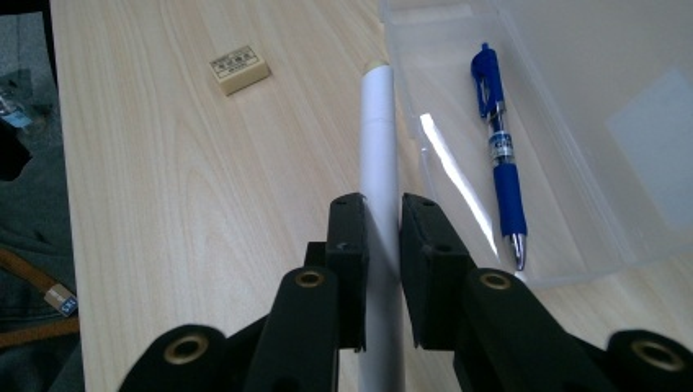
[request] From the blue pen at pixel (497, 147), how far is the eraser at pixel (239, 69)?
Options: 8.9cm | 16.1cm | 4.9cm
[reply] 16.1cm
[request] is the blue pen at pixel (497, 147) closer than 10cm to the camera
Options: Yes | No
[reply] No
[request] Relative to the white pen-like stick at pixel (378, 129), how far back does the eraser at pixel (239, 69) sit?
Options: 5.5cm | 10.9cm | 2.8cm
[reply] 10.9cm
